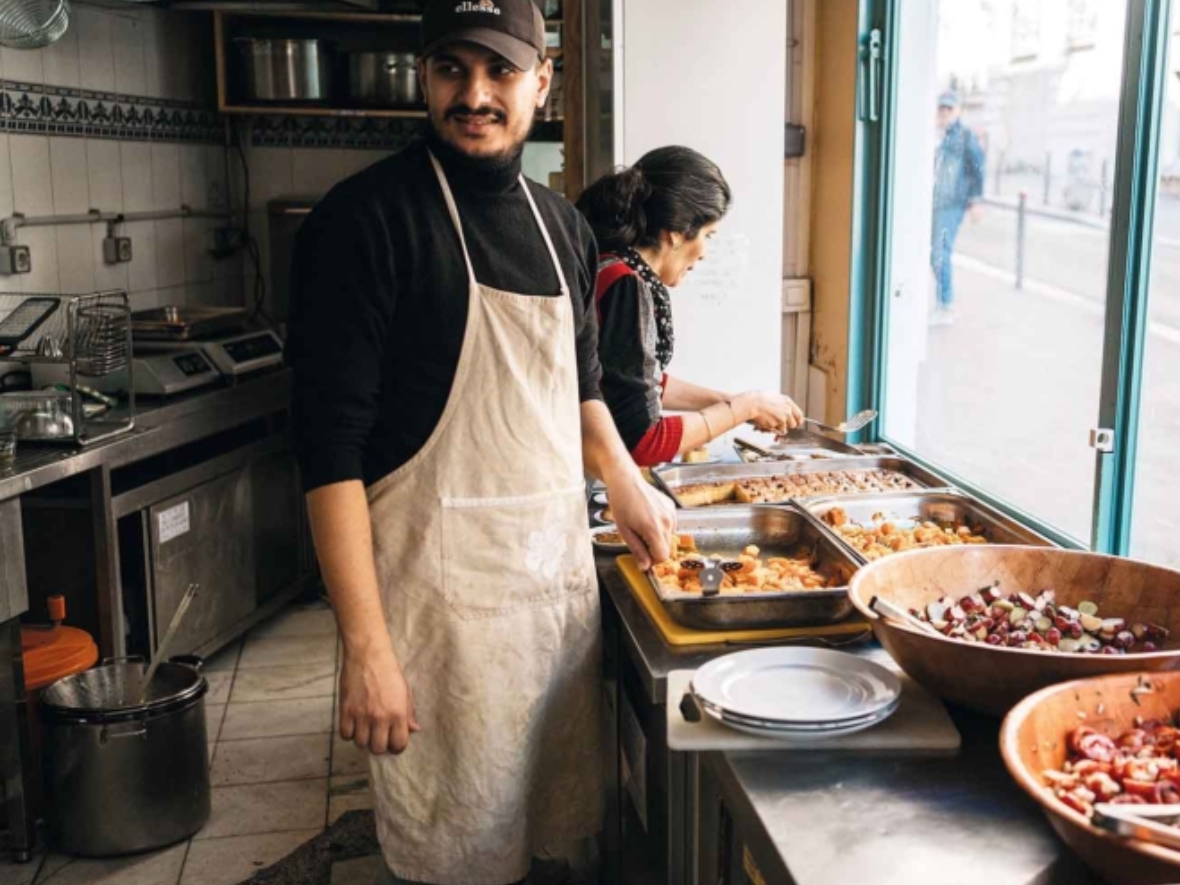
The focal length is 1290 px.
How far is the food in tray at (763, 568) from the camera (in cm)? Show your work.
Endpoints: (672, 557), (845, 584)
Actual span ≈ 31.3 cm
Apparent span = sqrt((845 - 672)^2 + (584 - 557)^2) = 175 px
Depth = focal length * actual span / apparent span = 1290 * 31.3 / 175 = 230.7 cm
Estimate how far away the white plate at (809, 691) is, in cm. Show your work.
Endpoints: (691, 686), (902, 686)
Actual span ≈ 29.1 cm
Apparent span = 902 - 691 = 211 px
Depth = focal length * actual span / apparent span = 1290 * 29.1 / 211 = 177.9 cm
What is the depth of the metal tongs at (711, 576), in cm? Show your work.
Endpoints: (680, 564), (742, 566)
Actual span ≈ 10.1 cm
Apparent span = sqrt((742 - 680)^2 + (566 - 564)^2) = 62 px
Depth = focal length * actual span / apparent span = 1290 * 10.1 / 62 = 210.1 cm
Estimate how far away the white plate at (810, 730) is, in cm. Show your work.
Endpoints: (720, 723), (884, 722)
Actual span ≈ 20.7 cm
Apparent span = sqrt((884 - 720)^2 + (723 - 722)^2) = 164 px
Depth = focal length * actual span / apparent span = 1290 * 20.7 / 164 = 162.8 cm
